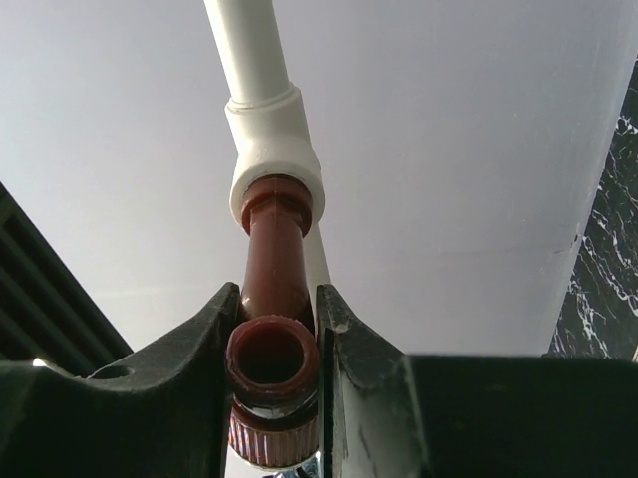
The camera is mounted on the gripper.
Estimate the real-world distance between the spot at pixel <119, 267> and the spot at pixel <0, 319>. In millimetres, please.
Roughly 1532 mm in a straight line.
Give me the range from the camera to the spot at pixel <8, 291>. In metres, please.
1.948 m.
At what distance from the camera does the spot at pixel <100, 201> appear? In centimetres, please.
It's 74.2 cm away.
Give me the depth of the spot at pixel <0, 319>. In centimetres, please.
Maybe 190.6 cm.
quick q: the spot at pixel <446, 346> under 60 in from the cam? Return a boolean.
true
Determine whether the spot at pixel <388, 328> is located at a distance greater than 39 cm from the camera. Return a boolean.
true
